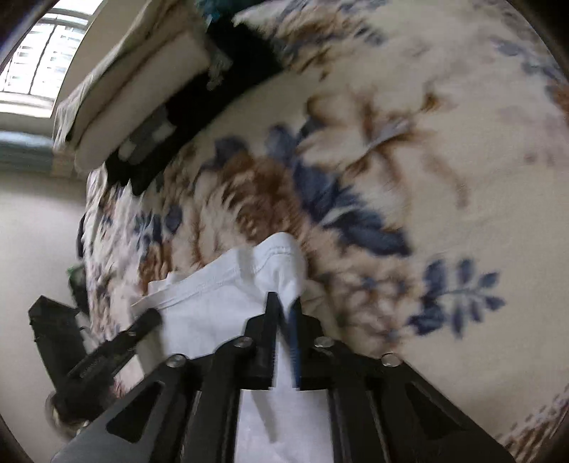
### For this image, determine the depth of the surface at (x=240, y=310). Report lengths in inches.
6 inches

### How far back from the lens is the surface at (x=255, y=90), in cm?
21 centimeters

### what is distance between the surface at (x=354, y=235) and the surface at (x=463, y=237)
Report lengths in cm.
8 centimeters

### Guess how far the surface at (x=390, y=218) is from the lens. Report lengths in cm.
13 centimeters

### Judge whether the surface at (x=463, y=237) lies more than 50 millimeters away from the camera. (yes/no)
yes

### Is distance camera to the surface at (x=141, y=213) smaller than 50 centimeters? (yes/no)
yes

